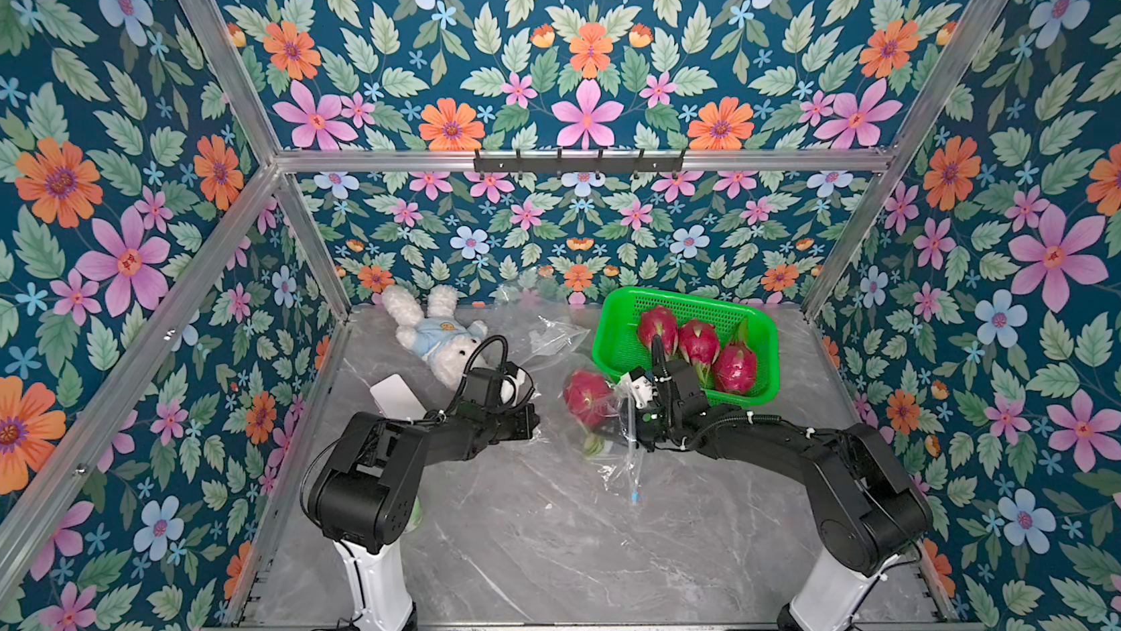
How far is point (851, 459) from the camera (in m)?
0.544
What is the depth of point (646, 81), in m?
0.846
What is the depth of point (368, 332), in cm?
118.3
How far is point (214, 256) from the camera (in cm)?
76.2
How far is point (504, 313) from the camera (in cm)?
118.5
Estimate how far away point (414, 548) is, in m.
0.866
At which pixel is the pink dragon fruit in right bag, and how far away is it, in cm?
(699, 340), 104.5 cm
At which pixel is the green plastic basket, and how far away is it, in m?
(618, 345), 1.140 m
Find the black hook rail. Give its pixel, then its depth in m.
(518, 163), 0.927 m
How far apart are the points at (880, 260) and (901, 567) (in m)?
0.591
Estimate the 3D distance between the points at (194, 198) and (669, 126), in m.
0.814
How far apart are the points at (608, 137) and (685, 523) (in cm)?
72.9
